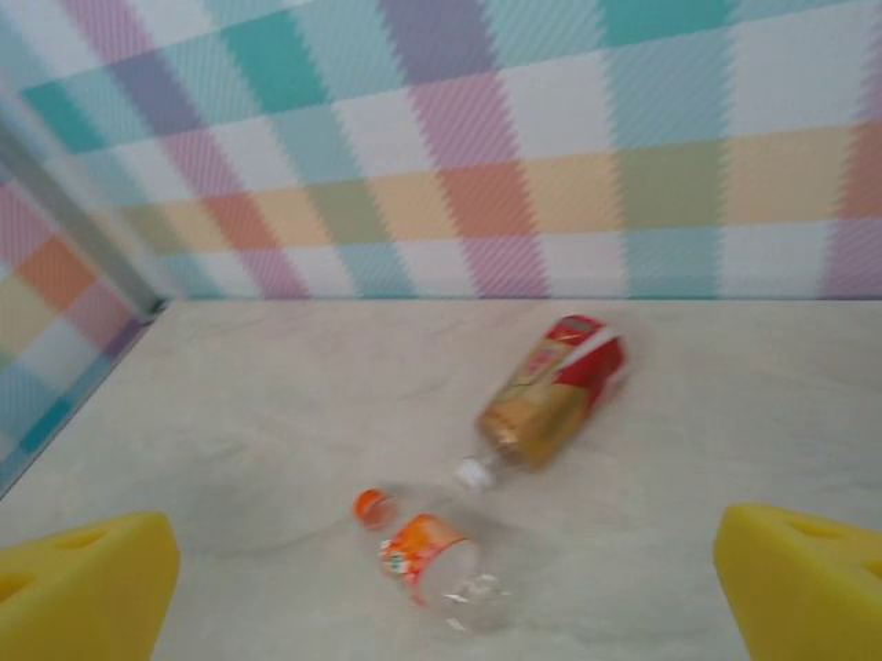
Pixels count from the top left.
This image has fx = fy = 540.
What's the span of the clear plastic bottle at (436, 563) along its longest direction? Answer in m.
0.15 m
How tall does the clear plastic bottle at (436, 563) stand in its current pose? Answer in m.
0.06 m
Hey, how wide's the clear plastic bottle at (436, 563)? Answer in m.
0.06 m
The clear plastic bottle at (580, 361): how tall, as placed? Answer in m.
0.07 m
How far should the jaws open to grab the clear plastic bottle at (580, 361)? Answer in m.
0.07 m
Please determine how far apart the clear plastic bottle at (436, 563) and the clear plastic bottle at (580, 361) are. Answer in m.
0.20 m
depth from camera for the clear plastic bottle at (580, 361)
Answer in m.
0.46 m
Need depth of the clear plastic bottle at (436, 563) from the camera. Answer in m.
0.38 m
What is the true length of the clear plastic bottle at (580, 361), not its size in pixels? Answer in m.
0.18 m
